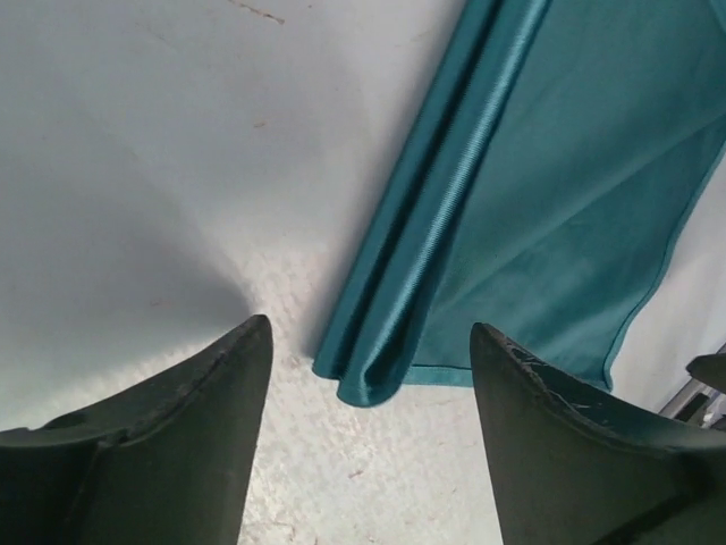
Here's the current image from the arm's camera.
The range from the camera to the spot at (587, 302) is 0.275 m.
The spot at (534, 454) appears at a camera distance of 0.090 m.
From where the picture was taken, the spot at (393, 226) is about 0.162 m away.
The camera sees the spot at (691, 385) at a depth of 0.491 m.
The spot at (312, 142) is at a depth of 0.140 m.
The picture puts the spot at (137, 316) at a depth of 0.130 m.
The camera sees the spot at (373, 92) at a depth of 0.145 m.
